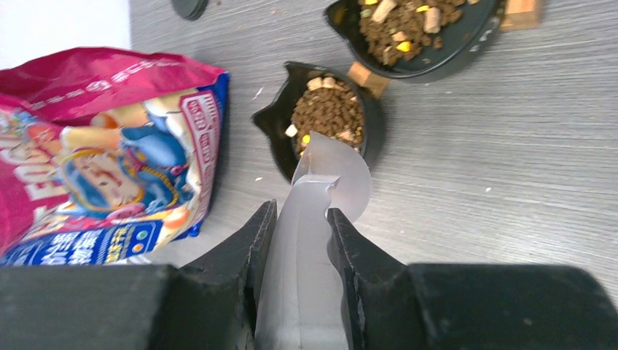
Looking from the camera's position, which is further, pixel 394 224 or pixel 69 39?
pixel 69 39

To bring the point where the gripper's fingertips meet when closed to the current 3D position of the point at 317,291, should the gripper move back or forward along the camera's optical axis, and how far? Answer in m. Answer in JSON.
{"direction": "back", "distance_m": 0.058}

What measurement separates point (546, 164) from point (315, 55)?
255 mm

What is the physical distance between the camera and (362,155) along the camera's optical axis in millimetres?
276

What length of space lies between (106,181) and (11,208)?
0.081m

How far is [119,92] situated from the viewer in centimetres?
36.0

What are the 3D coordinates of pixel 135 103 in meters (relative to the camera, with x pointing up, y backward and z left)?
(0.083, -0.358, 0.200)

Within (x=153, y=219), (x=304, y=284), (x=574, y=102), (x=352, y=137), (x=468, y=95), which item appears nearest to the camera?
(x=304, y=284)

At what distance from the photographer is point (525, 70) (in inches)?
9.50

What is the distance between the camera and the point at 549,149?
0.237 meters

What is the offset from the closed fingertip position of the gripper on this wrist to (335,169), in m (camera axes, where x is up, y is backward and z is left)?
(0.020, -0.026, -0.017)

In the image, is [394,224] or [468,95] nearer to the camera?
[468,95]

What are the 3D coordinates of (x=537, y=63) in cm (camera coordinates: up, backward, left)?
(8.6, -23.6, -17.2)

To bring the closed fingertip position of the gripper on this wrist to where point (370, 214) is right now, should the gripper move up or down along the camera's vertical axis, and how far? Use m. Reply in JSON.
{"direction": "down", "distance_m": 0.024}

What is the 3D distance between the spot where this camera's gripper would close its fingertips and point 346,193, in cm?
3.4

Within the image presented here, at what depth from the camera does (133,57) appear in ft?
1.346

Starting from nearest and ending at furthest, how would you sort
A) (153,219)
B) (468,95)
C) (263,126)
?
(468,95)
(263,126)
(153,219)

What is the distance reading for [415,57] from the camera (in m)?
0.267

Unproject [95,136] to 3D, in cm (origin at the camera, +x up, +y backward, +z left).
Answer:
(4.0, -32.0, 22.1)

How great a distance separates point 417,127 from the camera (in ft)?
0.983

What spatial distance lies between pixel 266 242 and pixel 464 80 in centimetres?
24.5

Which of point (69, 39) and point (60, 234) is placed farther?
point (69, 39)

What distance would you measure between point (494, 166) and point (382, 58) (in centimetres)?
13.4

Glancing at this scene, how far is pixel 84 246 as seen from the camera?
1.135ft

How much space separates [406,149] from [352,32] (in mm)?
121

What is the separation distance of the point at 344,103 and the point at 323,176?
162 millimetres

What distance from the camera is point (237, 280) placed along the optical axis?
0.202 feet
